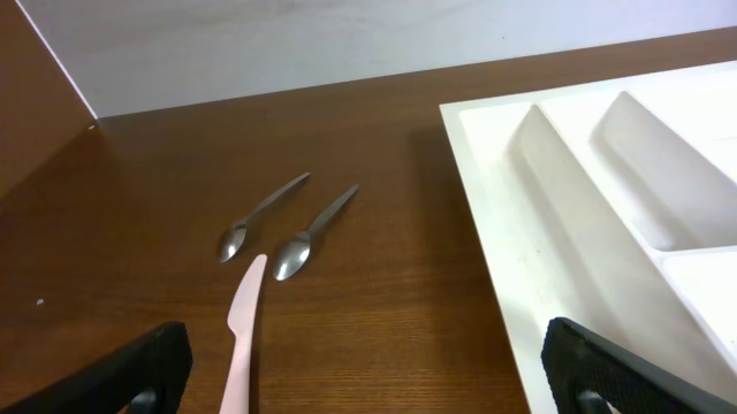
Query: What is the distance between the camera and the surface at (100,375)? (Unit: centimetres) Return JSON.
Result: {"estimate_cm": 6.6}
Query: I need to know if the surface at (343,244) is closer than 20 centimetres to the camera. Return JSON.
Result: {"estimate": false}
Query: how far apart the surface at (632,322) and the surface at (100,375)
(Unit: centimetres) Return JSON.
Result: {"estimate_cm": 26.8}
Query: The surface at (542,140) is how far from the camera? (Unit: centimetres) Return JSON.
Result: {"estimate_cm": 34.4}
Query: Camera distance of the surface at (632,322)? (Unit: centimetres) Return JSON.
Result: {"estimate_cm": 22.8}
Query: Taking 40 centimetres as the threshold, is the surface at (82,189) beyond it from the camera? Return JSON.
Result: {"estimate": true}
